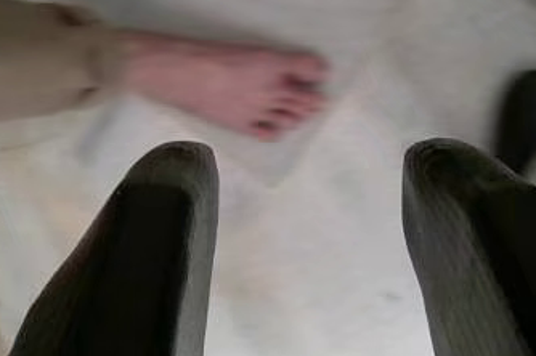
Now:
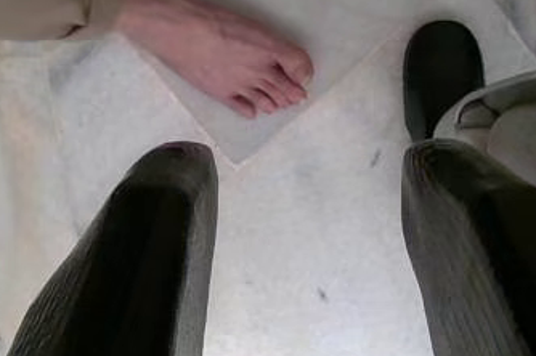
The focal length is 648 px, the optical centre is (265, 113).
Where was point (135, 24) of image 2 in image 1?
[145, 79]
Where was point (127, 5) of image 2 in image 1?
[133, 61]
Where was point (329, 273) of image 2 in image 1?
[393, 273]
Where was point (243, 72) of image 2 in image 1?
[257, 97]
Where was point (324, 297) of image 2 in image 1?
[395, 298]
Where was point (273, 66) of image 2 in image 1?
[285, 81]
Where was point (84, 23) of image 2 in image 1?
[94, 85]
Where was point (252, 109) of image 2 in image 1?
[276, 131]
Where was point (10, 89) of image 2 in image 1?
[44, 173]
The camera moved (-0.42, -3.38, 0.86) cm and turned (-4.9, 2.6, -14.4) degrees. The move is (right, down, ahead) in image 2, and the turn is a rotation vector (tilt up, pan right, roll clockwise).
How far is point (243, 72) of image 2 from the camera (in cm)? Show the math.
In image 1: (257, 97)
Lens distortion: small
Without the rotation = (257, 97) rotated by (4.9, -2.6, 14.4) degrees = (239, 37)
Shift in y = 37 - 72 = -35 px
Pixels from centre = 37 - 113 = -76 px
Depth = (focal length × move down - pixels from centre × move ahead) / shift = (648 × (-3.38) - (-76) × 0.86) / (-35) = (-2190.24 - (-65.36)) / (-35) = -2124.88 / (-35) = 60.7 cm
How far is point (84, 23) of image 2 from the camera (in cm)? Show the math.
In image 1: (94, 85)
Lens distortion: small
Without the rotation = (94, 85) rotated by (4.9, -2.6, 14.4) degrees = (80, -18)
Shift in y = -18 - 23 = -41 px
Pixels from centre = -18 - 113 = -131 px
Depth = (focal length × move down - pixels from centre × move ahead) / shift = (648 × (-3.38) - (-131) × 0.86) / (-41) = (-2190.24 - (-112.66)) / (-41) = -2077.58 / (-41) = 50.7 cm
